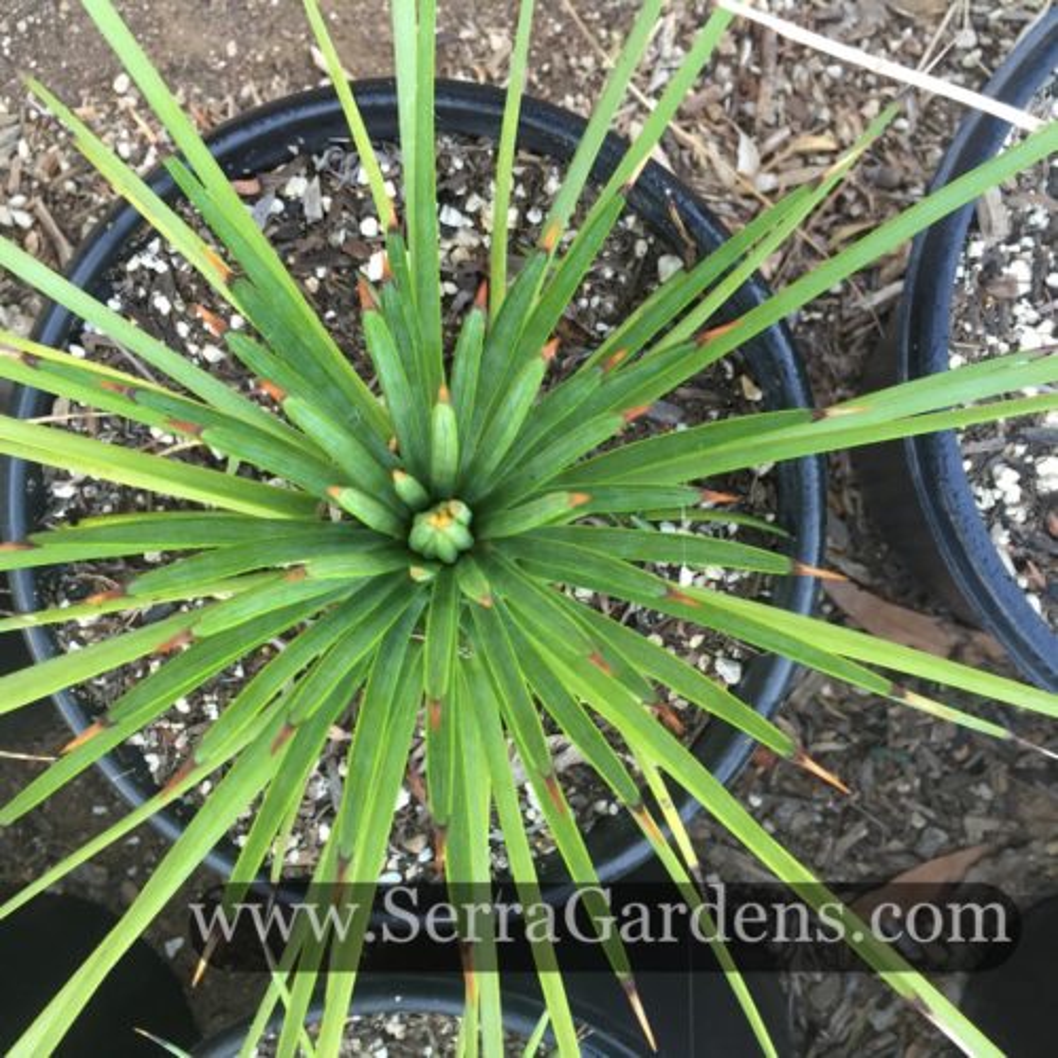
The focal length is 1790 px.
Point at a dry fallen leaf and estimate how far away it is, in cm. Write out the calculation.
Pixel: (906, 623)
Edges: (824, 587), (1001, 654)
Size in pixels = √((1001 - 824)² + (654 - 587)²) = 189 px
Physical size ≈ 5.0 cm
Distance from the camera = focal length · physical size / size in pixels = 1790 · 5.0 / 189 = 47.4 cm
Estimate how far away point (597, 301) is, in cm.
41.0
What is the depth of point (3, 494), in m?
0.396
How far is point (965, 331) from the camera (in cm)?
41.3
